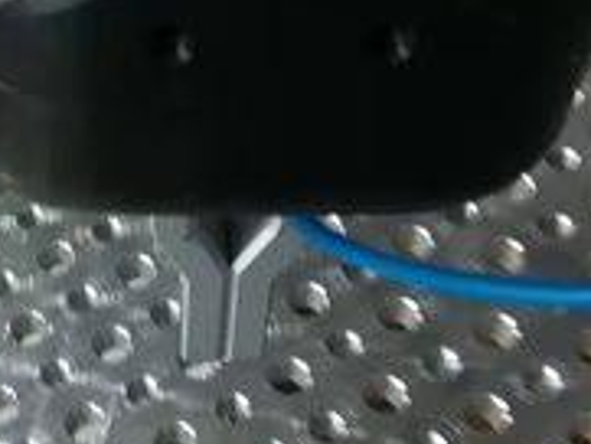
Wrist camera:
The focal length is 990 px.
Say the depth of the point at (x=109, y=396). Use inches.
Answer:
Depth: 8.3 inches.
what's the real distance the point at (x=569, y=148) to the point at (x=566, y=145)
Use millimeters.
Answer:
Close to 1 millimeter.
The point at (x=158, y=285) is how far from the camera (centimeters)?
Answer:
22.8 centimeters or so.
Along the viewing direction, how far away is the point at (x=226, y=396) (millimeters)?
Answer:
Its depth is about 212 millimeters.
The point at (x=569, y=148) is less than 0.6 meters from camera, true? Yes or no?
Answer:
Yes
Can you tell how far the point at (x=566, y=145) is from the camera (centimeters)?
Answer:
25.1 centimeters from the camera.
